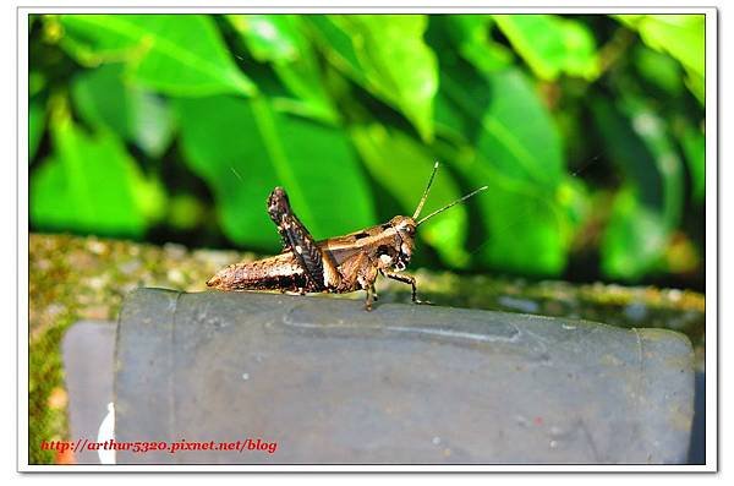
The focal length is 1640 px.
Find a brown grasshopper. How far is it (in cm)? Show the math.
Pixel: (332, 254)
Opposite edges: (207, 280), (486, 187)
Apparent size = √((486 - 207)² + (280 - 187)²) = 294 px
Physical size ≈ 3.9 cm
Depth = focal length × physical size / apparent size = 1640 × 3.9 / 294 = 21.8 cm
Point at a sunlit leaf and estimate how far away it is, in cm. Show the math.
Pixel: (511, 169)
Opposite edges: (487, 76), (541, 272)
Apparent size = √((541 - 487)² + (272 - 76)²) = 203 px
Physical size ≈ 3.9 cm
Depth = focal length × physical size / apparent size = 1640 × 3.9 / 203 = 31.5 cm
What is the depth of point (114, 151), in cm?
33.1
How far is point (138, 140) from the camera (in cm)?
32.4
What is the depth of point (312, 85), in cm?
29.9
